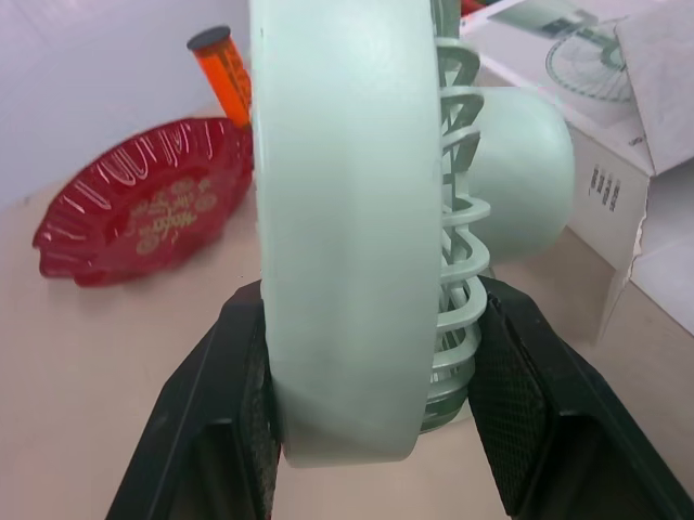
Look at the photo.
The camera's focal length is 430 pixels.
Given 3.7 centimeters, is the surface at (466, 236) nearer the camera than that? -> no
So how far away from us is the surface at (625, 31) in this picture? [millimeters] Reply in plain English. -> From the viewpoint of this photo, the surface at (625, 31) is 217 millimeters away.
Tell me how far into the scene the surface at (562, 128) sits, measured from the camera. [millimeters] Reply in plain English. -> The surface at (562, 128) sits 111 millimeters from the camera.
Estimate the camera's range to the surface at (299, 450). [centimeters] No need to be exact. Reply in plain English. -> The camera is separated from the surface at (299, 450) by 7 centimeters.
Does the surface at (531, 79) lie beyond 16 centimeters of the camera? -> yes
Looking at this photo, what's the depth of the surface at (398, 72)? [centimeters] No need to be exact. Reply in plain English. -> Measured from the camera, the surface at (398, 72) is 6 centimeters away.
